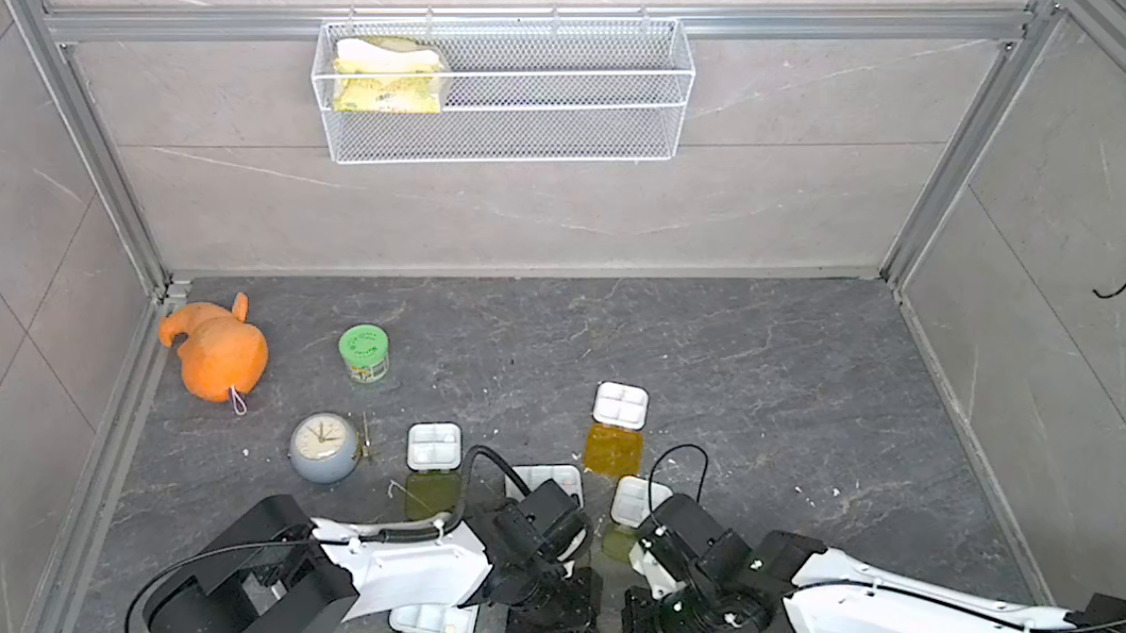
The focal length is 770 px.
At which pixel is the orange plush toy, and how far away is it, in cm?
(222, 353), 103.0 cm
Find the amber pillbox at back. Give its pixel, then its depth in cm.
(614, 443), 104.0 cm
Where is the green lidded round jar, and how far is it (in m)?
(364, 348), 1.078 m
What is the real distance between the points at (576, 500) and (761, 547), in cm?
16.6
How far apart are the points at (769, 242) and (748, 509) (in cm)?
45.8
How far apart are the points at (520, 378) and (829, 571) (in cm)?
57.8
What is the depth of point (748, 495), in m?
0.989
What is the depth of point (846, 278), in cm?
125.7
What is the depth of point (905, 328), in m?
1.223
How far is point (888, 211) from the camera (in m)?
1.185
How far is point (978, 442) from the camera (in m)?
1.094
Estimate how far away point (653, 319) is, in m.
1.178
